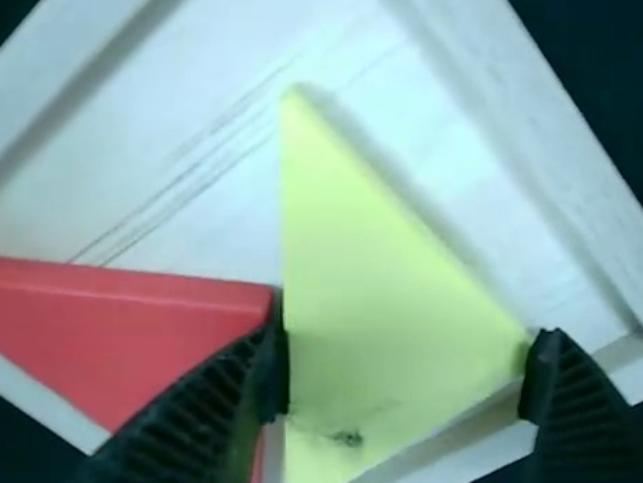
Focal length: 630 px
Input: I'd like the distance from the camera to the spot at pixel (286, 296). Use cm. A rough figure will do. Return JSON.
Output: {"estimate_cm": 13}
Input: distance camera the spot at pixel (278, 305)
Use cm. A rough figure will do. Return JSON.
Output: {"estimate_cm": 13}
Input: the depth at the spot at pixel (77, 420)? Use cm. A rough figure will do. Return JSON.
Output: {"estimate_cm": 15}
